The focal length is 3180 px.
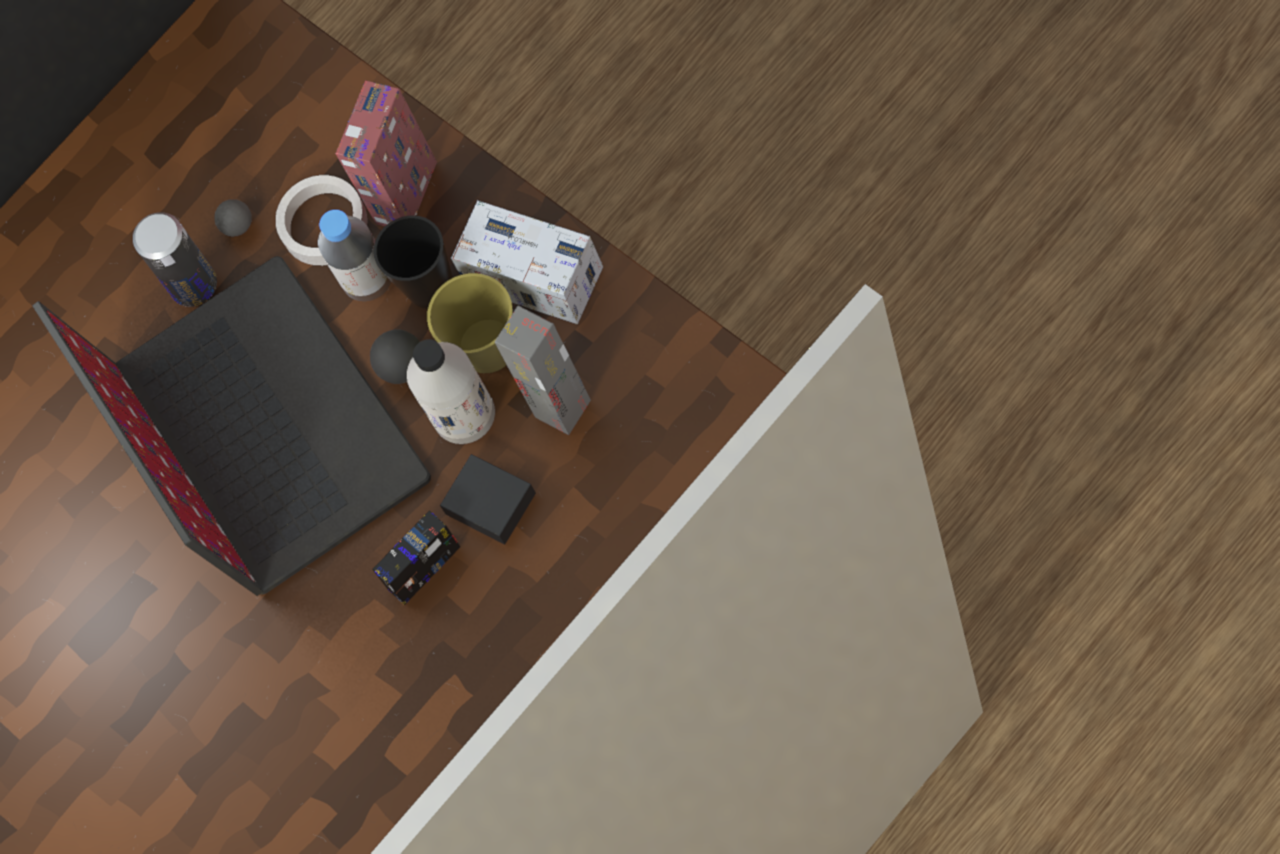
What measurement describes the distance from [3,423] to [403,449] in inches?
17.62

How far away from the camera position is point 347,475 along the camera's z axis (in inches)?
129.89

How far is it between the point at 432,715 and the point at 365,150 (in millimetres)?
578

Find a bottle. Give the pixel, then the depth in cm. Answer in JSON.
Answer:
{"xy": [351, 255], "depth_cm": 328.8}

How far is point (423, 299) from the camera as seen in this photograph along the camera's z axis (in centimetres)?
333.5

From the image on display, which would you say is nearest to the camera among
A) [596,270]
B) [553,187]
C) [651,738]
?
[651,738]

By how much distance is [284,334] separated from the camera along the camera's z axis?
11.058ft

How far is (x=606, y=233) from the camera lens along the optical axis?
14.397 ft

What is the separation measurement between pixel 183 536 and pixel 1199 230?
66.73 inches

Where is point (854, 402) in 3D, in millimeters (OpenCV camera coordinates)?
(198, -23, 2942)

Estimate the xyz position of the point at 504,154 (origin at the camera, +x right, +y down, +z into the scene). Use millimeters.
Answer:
(-190, -382, 4459)

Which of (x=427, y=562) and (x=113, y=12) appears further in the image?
(x=113, y=12)

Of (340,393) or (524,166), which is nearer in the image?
(340,393)

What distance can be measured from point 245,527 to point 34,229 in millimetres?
448

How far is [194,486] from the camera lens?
332.1 centimetres

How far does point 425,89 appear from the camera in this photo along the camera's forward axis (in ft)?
14.822

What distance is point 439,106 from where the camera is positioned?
4.504 meters

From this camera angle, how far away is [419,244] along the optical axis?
3.343 metres

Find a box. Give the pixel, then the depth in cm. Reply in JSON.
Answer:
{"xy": [488, 499], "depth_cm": 324.4}
